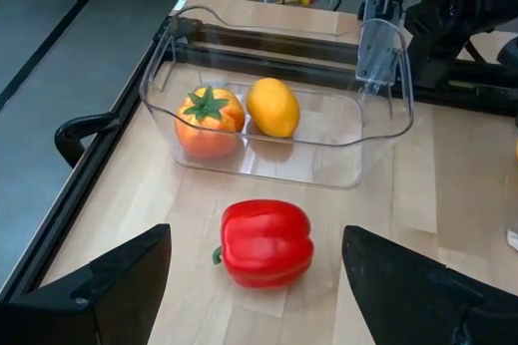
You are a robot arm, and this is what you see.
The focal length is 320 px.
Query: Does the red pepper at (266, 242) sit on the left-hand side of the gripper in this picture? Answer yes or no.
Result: No
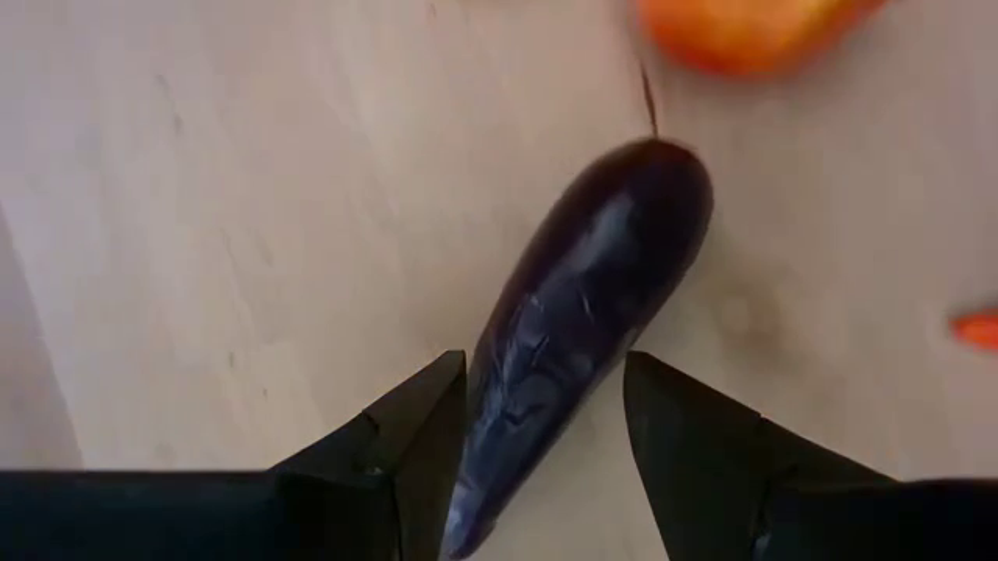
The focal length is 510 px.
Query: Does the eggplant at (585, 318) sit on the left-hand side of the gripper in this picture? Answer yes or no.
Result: No
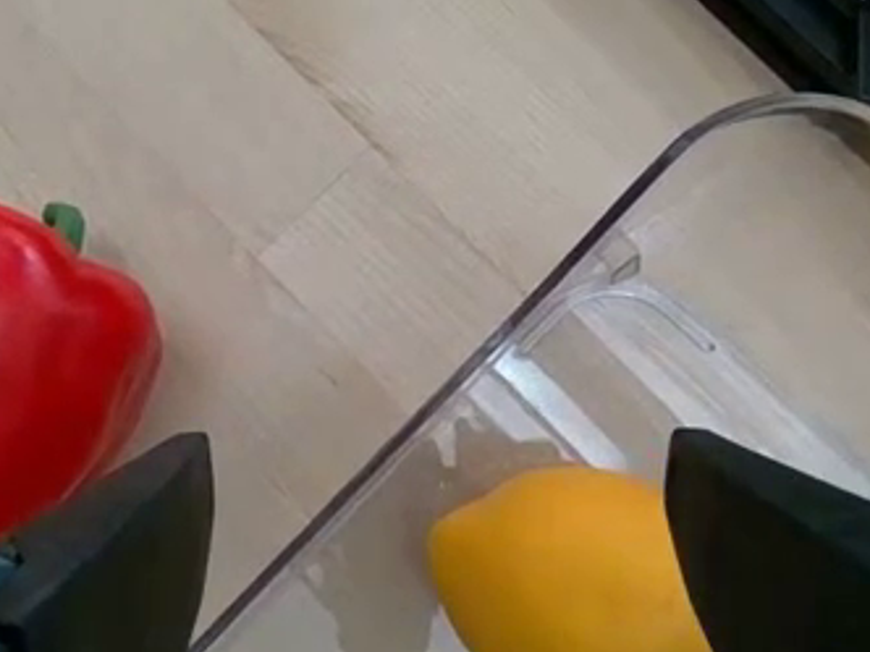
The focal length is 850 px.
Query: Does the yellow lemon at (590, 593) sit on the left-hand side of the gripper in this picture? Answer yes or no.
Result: No
